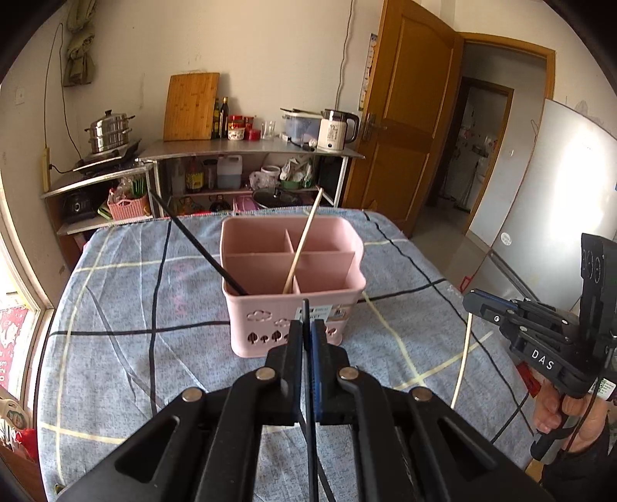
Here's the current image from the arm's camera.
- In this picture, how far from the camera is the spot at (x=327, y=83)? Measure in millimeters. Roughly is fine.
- 1271 mm
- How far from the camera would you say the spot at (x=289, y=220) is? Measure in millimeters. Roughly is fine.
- 278 mm
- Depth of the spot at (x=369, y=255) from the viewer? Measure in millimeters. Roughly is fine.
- 488 mm
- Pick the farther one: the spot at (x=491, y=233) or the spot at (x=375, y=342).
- the spot at (x=491, y=233)
